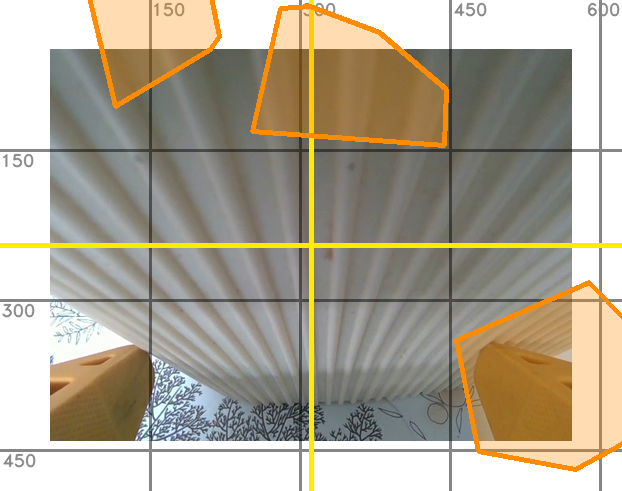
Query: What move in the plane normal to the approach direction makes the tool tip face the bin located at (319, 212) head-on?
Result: right: 1 mm; up: 54 mm
